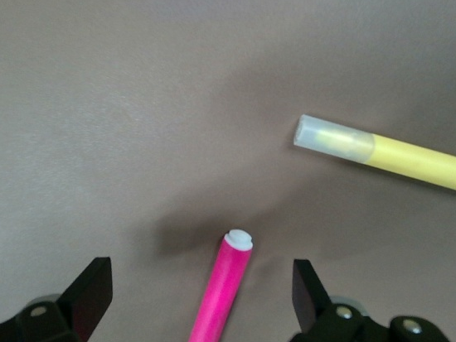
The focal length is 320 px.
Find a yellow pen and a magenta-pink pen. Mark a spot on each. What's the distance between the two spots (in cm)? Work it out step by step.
Yellow pen: at (391, 156), depth ≈ 15.6 cm
Magenta-pink pen: at (222, 291), depth ≈ 17.1 cm
Gap in the image plane ≈ 11.0 cm
Depth gap = 17.1 - 15.6 = 1.5 cm
Distance = √(gap in the image plane² + depth gap²) = √(11.0² + 1.5²) = 11.1 cm
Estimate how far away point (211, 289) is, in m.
0.174
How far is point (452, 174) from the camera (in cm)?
15.6
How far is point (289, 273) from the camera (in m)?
0.178
